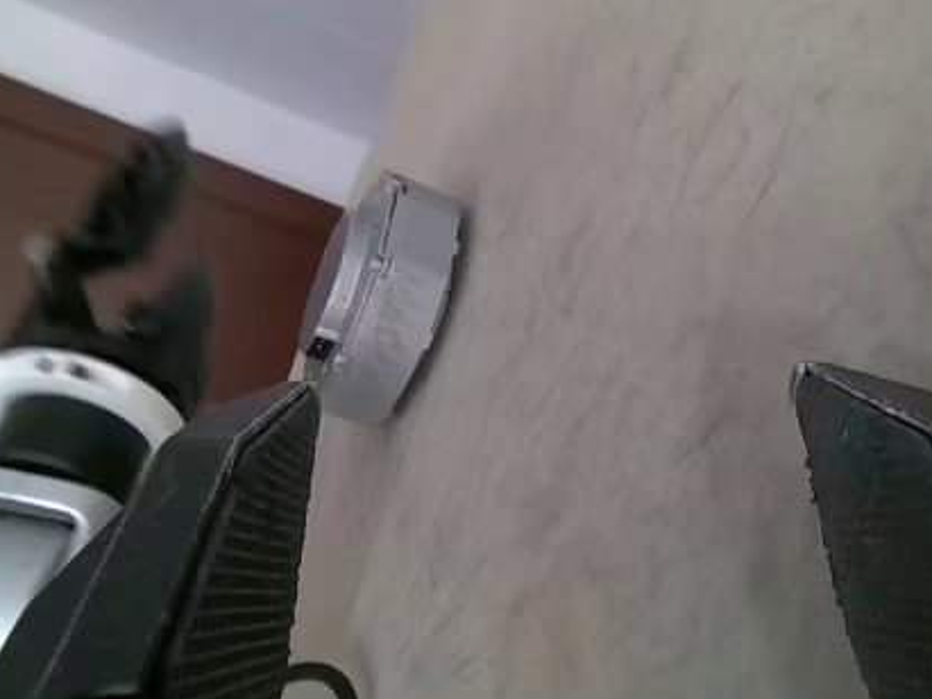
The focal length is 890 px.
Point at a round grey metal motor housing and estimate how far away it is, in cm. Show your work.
Position in the image: (384, 280)
Edges: (339, 416), (417, 184)
Apparent size = √((417 − 339)² + (416 − 184)²) = 245 px
True size ≈ 8.5 cm
Depth = focal length × true size ÷ apparent size = 890 × 8.5 ÷ 245 = 30.9 cm
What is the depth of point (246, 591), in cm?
7.3
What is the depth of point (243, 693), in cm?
7.2
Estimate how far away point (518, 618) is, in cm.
16.4
